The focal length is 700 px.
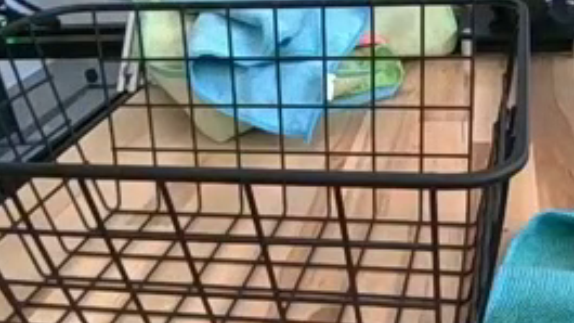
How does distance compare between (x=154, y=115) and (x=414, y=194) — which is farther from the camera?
(x=154, y=115)

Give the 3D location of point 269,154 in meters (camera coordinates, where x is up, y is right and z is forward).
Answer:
(0.004, -0.011, 0.531)

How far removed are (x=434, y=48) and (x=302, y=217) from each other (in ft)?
1.040

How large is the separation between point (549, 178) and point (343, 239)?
24.4 centimetres

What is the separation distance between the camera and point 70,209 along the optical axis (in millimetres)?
493

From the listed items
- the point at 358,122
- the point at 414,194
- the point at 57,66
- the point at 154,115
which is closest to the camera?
the point at 414,194

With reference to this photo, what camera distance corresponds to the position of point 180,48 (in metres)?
0.590

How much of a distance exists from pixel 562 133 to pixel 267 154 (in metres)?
0.220

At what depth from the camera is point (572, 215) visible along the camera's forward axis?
36.3cm

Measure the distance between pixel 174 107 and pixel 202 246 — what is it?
0.772ft

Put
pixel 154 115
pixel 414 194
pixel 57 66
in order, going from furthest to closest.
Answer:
pixel 57 66, pixel 154 115, pixel 414 194

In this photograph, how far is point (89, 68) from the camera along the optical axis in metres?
0.810

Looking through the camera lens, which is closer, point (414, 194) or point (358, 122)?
point (414, 194)

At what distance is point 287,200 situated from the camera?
0.463 m

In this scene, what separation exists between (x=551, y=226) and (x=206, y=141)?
0.948 feet

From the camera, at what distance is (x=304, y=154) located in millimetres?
504

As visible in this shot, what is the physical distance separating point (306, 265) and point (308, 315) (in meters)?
0.044

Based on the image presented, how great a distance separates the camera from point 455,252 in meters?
0.382

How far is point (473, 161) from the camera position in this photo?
1.581 feet

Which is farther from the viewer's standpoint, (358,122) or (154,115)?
(154,115)

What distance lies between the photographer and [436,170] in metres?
0.475

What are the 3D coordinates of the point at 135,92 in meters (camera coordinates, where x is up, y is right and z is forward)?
(0.061, -0.136, 0.674)

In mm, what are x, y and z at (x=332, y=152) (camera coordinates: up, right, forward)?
(5, 32, 486)
